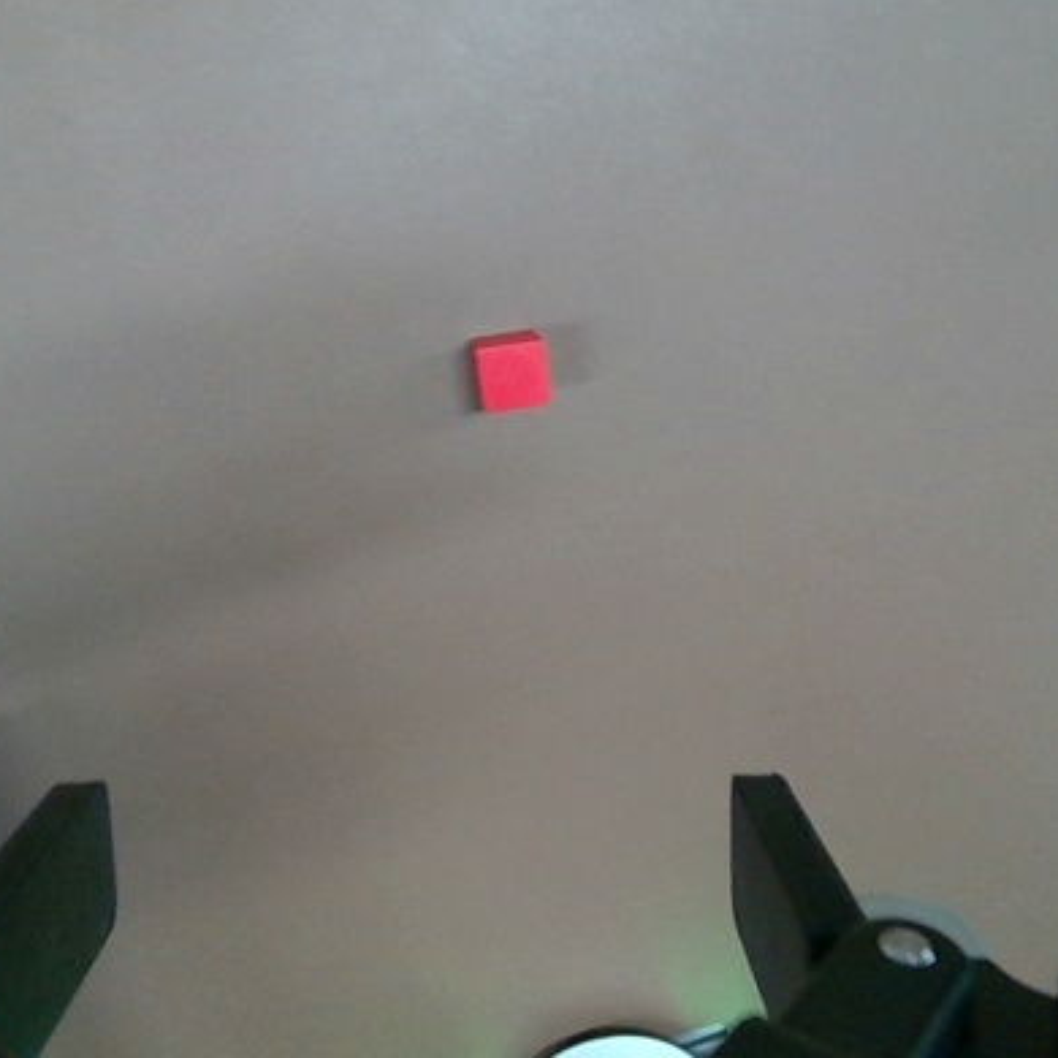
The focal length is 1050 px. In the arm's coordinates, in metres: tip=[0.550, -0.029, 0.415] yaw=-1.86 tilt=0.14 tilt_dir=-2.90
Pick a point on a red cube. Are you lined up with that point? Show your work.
Red cube: pixel (508, 370)
Where the gripper would land: (408, 341)
Gap right in the picture ~ 0.052 m
Gap up in the picture ~ -0.014 m
Picture right, in the arm's axes = (cos(yaw), sin(yaw)) = (cos(-1.86), sin(-1.86)) = (-0.285, -0.958)
Picture up, in the arm's axes = (-sin(yaw), cos(yaw)) = (0.958, -0.285)
Move = gap right * picture right + gap up * picture up = 0.052 * (-0.285, -0.958) + (-0.014) * (0.958, -0.285) = (-0.028, -0.046) m
Target = tip + move = (0.550, -0.029) + (-0.028, -0.046) = (0.522, -0.075) m
Length of the move = sqrt((-0.028)**2 + (-0.046)**2) = 0.054 m
Lined up (within 0.02 m)? 0.054 >= 0.02, so no
